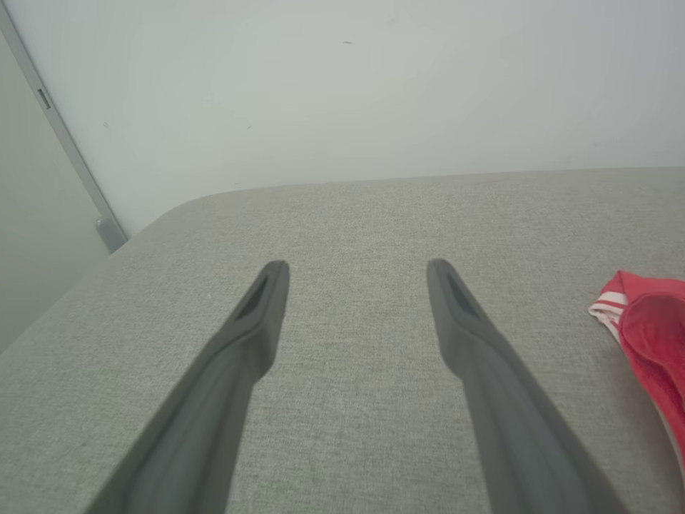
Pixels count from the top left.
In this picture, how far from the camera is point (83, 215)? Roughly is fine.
82 centimeters.
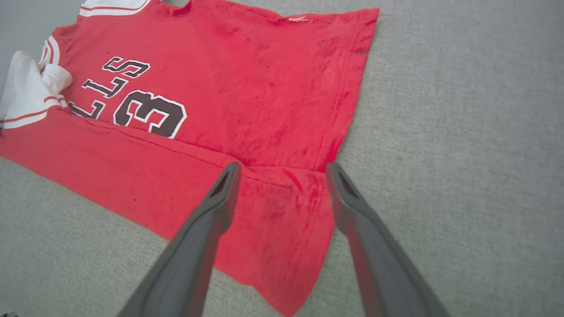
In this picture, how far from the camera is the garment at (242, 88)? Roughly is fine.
20 centimeters.
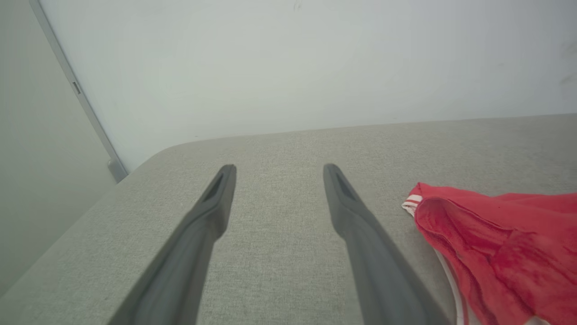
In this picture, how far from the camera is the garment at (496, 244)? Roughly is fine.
17 centimeters.
